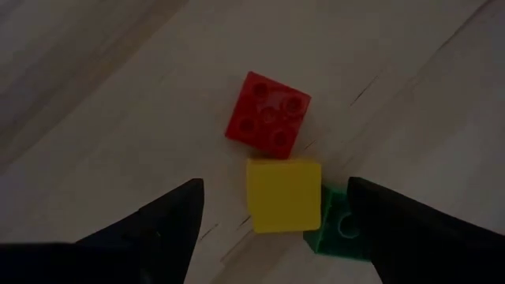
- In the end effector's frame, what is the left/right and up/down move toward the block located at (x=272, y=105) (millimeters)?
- left 2 mm, then up 33 mm
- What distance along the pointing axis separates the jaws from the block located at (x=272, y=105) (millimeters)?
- 16 mm
